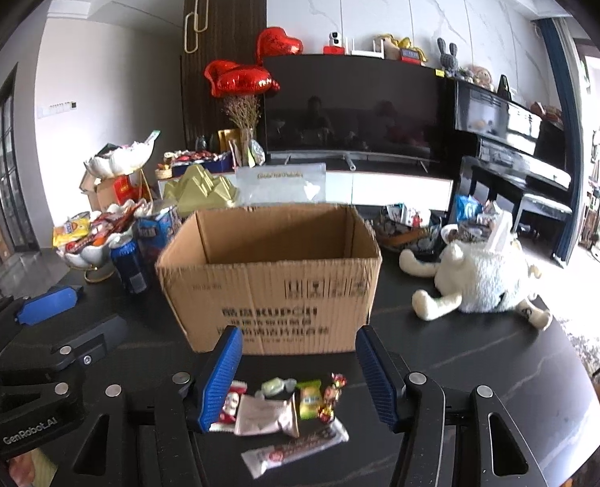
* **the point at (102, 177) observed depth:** 0.432 metres
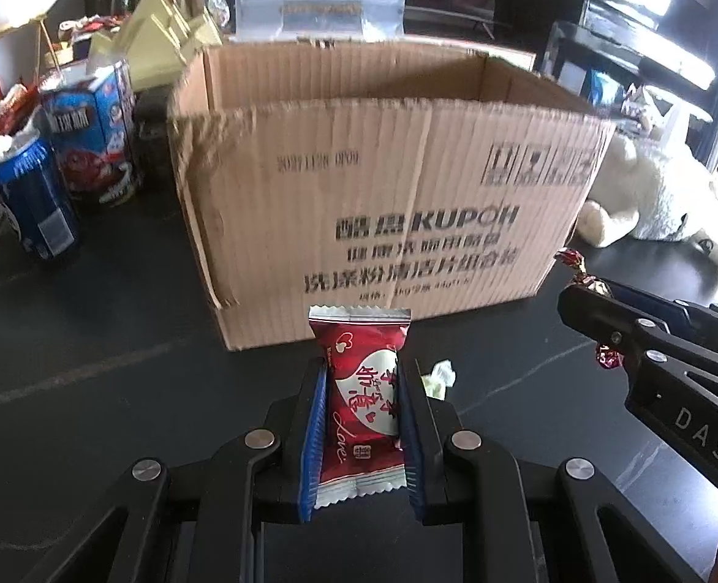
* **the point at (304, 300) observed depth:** 0.203 metres
